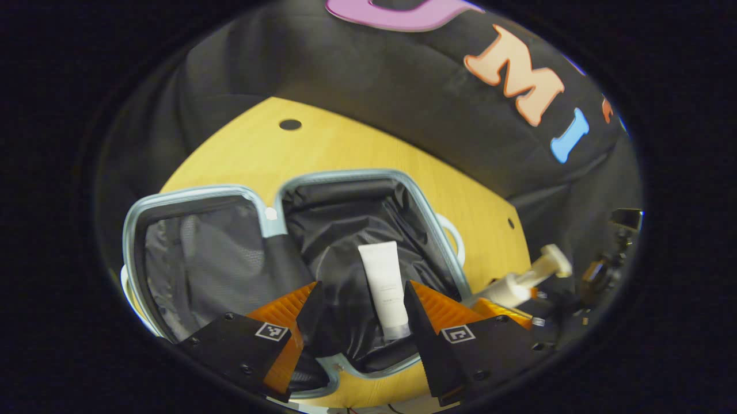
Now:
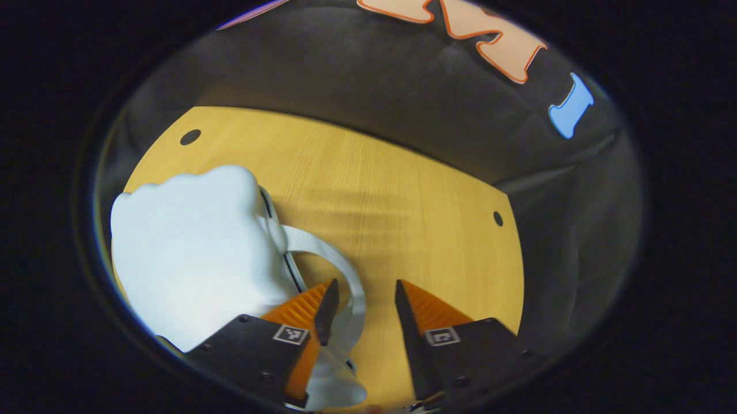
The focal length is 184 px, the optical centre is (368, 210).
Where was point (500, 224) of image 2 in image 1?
[512, 227]
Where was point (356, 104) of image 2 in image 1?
[429, 131]
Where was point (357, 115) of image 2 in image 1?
[427, 139]
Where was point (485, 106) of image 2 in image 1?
[509, 141]
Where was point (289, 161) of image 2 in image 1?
[386, 165]
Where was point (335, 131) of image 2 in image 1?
[407, 148]
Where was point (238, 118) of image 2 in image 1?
[325, 119]
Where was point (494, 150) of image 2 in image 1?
[510, 172]
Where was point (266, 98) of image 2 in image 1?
[358, 109]
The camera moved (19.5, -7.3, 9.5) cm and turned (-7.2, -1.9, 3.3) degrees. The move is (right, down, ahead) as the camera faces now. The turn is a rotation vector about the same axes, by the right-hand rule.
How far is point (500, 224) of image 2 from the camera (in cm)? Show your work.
In image 1: (512, 227)
Lens distortion: too large to triangulate
Depth ≈ 46.9 cm
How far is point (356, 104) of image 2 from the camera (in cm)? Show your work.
In image 1: (429, 131)
Lens distortion: too large to triangulate
Depth ≈ 31.8 cm
